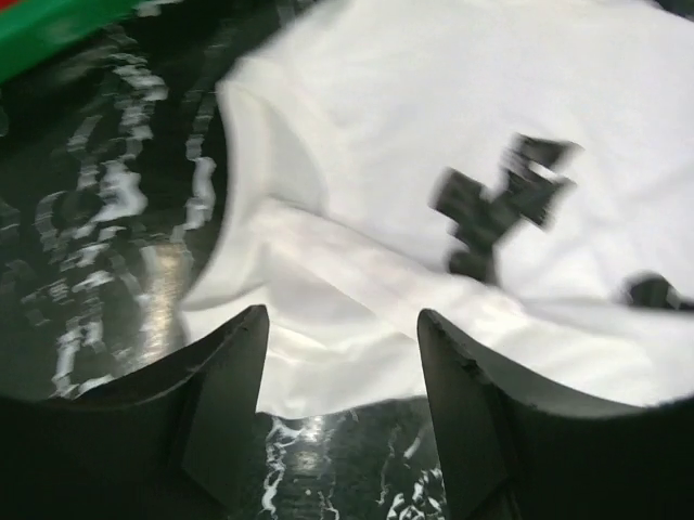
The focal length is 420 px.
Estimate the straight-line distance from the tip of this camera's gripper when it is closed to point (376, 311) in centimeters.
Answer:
16.8

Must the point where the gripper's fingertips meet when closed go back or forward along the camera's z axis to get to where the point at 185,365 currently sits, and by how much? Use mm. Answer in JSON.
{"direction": "back", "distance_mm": 60}

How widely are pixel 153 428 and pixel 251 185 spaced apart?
26.3 cm

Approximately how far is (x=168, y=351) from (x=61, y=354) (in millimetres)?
72

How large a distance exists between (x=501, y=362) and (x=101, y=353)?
0.30 m

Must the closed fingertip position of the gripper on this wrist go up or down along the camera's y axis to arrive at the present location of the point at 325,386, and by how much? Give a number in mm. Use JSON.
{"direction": "down", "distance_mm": 75}

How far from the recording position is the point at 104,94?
287 millimetres

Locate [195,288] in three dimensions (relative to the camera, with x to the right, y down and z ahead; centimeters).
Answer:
(-11.2, 1.8, 30.9)

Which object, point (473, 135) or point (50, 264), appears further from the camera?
point (473, 135)

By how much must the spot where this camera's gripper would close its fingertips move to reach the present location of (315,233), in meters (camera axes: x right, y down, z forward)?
(-0.023, -0.042, 0.170)

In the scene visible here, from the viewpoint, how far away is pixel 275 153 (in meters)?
0.31

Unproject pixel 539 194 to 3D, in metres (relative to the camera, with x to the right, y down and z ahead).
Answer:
(0.160, -0.058, 0.352)

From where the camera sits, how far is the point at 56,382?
296 millimetres

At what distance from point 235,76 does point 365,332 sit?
209 mm

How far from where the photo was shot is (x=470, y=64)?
33.3 cm

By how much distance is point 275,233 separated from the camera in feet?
1.03

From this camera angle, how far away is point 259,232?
12.24 inches

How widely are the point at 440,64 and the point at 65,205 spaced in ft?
0.96

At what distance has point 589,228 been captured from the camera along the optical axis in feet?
1.19

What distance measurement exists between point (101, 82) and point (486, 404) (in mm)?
321

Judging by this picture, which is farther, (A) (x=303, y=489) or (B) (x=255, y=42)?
(A) (x=303, y=489)

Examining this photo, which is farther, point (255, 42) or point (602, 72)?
point (602, 72)

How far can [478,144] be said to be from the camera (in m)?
0.34

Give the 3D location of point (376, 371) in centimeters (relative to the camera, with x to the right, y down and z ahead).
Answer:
(2.2, 8.6, 33.8)

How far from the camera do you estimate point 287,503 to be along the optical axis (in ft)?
1.10
